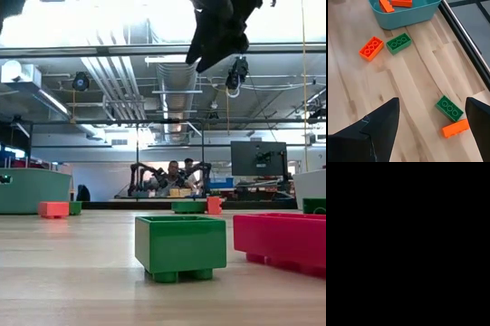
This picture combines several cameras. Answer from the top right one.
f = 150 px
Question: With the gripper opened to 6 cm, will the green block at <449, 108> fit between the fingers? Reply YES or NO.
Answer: YES

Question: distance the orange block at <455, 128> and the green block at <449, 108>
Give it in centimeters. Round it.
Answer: 5 cm

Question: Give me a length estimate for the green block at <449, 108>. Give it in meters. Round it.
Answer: 0.06 m

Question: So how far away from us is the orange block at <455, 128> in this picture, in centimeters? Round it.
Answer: 32 cm

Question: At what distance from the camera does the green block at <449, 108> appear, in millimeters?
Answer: 356 mm

